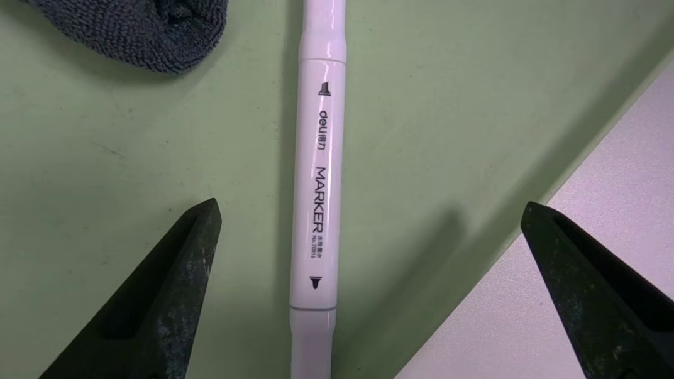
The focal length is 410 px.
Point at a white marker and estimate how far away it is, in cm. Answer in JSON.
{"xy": [323, 44], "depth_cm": 12.7}
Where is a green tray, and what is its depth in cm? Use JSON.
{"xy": [91, 143], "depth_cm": 13.7}
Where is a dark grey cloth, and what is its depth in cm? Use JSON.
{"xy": [158, 35], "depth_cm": 11.2}
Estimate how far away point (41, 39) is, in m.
0.13
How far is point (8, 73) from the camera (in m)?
0.13
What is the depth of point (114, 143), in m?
0.14
